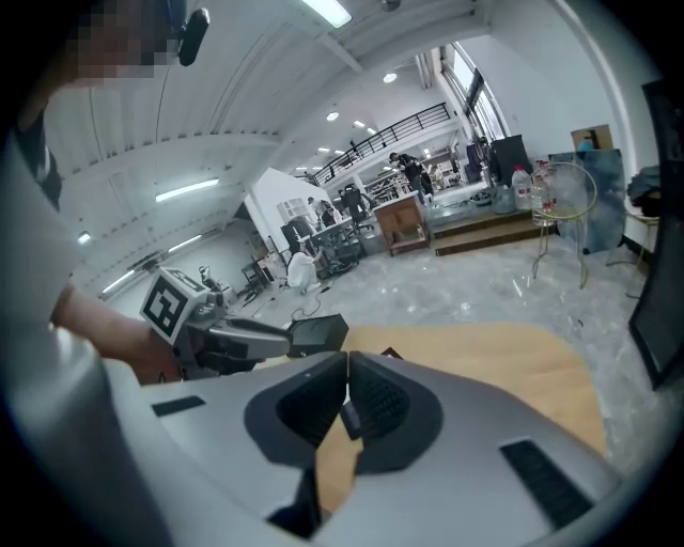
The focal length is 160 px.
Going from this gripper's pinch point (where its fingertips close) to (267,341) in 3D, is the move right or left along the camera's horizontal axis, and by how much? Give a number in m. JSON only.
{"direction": "left", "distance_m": 0.085}

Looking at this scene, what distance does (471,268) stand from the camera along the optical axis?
1279 mm

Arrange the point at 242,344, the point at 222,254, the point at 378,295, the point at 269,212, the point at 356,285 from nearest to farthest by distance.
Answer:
the point at 242,344 < the point at 378,295 < the point at 356,285 < the point at 269,212 < the point at 222,254

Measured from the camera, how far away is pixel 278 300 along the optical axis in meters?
2.954

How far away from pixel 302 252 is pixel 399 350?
2.369m

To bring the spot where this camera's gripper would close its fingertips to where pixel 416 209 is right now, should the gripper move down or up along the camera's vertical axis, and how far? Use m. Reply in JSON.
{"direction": "up", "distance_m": 0.844}

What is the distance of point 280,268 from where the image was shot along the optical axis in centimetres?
417.3

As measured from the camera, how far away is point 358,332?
1.867 ft

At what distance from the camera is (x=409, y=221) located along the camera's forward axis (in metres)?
2.045

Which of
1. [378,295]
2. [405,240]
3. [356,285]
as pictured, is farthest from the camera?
[405,240]

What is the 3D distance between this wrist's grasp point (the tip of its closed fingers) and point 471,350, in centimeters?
39.3

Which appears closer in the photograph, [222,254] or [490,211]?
[490,211]

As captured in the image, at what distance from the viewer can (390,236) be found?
97.68 inches

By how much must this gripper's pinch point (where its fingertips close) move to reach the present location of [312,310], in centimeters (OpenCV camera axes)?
(-43.1, 45.4, 189.3)

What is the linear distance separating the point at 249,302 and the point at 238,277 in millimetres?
1833

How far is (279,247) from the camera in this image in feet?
13.212

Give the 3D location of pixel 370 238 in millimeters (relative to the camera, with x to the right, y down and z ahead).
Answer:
(429, -586, 2889)

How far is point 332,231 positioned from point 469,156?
5939mm

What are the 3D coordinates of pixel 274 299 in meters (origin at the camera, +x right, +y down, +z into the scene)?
(-1.518, 0.604, 3.162)

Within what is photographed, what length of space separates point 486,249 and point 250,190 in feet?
15.883

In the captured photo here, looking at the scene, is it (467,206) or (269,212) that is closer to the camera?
(467,206)

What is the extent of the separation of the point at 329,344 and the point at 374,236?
2524 millimetres

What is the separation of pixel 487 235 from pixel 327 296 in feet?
6.943

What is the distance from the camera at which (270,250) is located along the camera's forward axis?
453.7 cm

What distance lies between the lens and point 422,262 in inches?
72.55

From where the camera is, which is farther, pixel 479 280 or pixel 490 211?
pixel 490 211

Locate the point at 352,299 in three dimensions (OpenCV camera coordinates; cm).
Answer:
(6.0, 33.0, 181.5)
